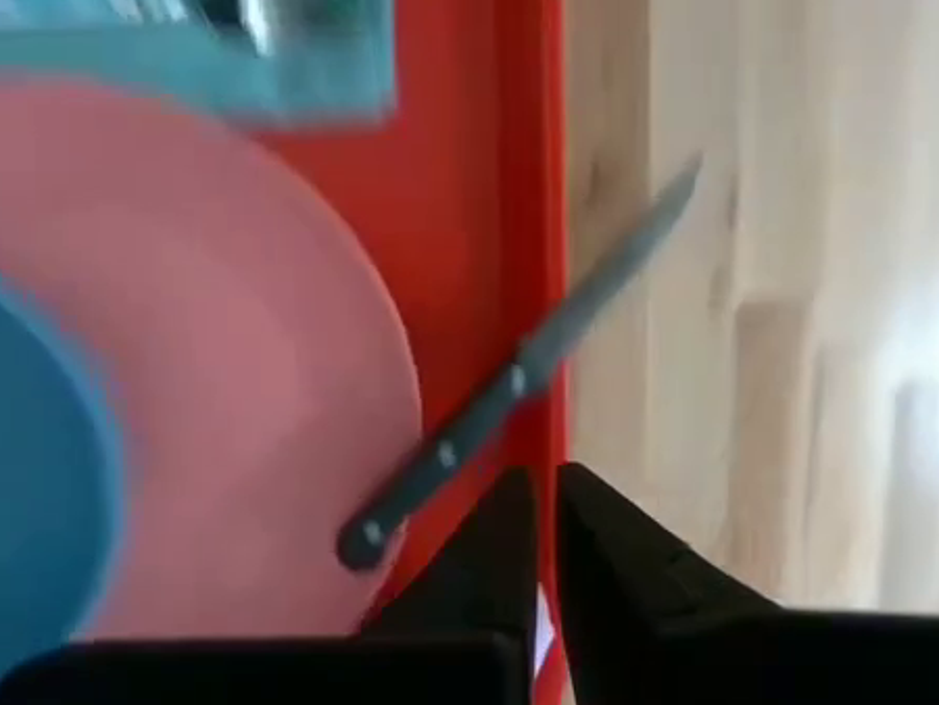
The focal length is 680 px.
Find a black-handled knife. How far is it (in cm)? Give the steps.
Position in the image: (524, 376)
Opposite edges: (343, 564), (692, 193)
Size in pixels = √((692 − 343)² + (564 − 193)²) = 509 px
Physical size ≈ 21.4 cm
Distance = focal length × physical size ÷ size in pixels = 680 × 21.4 ÷ 509 = 28.6 cm
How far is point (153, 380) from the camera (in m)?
0.252
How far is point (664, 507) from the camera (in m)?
0.321
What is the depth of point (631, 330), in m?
0.301
